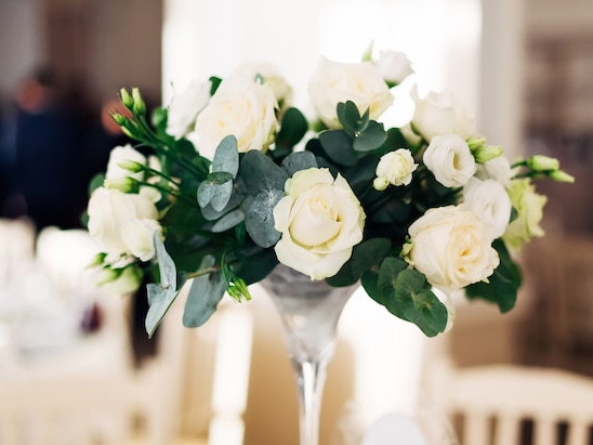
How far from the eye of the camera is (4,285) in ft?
9.01

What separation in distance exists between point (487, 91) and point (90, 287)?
62.7 inches

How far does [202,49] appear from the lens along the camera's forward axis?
2.64 m

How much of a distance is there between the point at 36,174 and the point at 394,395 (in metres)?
4.01

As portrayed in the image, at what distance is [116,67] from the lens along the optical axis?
6.47m

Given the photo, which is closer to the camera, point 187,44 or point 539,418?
point 539,418

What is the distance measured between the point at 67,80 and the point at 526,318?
434cm

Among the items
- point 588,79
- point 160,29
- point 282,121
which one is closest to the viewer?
point 282,121

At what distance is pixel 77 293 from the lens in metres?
2.87

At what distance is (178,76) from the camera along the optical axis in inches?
111

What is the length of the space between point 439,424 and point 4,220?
5788 mm

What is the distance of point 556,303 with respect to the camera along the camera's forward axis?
12.5ft

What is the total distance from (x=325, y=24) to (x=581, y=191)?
4.83 meters

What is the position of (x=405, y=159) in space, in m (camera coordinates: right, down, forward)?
(0.11, -0.06, 0.77)

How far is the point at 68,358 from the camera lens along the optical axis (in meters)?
2.31

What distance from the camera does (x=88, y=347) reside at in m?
2.41

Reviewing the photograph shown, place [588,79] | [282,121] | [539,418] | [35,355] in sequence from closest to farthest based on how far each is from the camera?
[282,121]
[539,418]
[35,355]
[588,79]

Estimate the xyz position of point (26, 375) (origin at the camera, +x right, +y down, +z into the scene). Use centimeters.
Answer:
(-75, 43, 218)

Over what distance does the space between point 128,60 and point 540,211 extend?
19.2 feet

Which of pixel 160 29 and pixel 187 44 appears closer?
pixel 187 44

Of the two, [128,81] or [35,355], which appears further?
[128,81]

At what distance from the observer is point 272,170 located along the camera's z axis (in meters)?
0.79

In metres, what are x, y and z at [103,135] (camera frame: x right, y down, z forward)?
(-1.42, -0.64, 5.75)
